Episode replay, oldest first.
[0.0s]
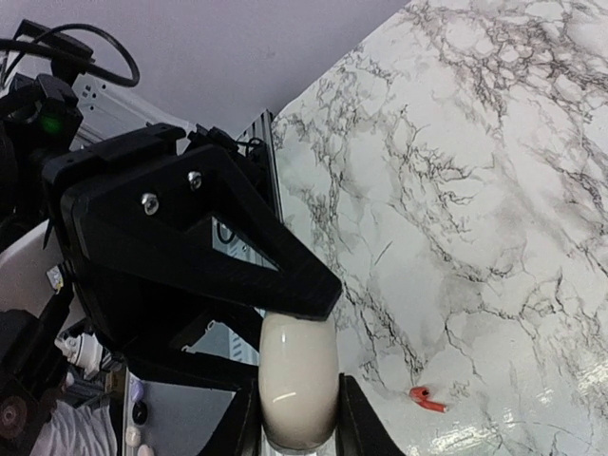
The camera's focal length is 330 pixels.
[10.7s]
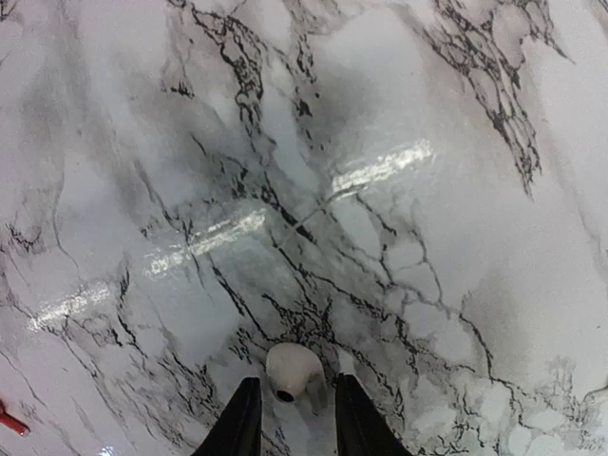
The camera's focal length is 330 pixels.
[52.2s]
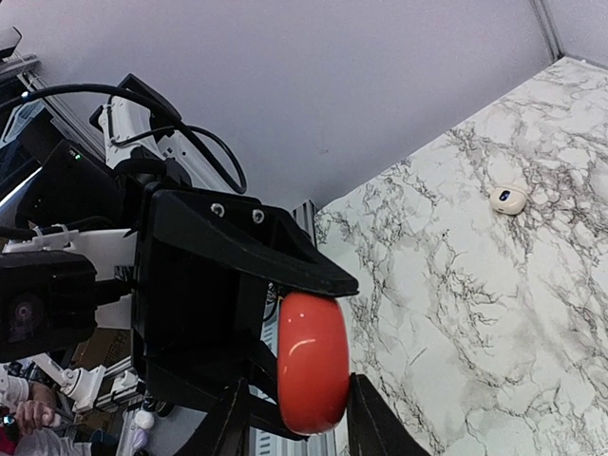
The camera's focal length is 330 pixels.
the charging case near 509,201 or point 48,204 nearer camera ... point 48,204
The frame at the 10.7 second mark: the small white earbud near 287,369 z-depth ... 8.6 cm
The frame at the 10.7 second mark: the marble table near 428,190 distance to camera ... 9.0 cm
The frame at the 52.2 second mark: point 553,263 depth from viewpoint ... 29.6 cm
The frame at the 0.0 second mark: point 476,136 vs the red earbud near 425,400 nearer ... the red earbud near 425,400
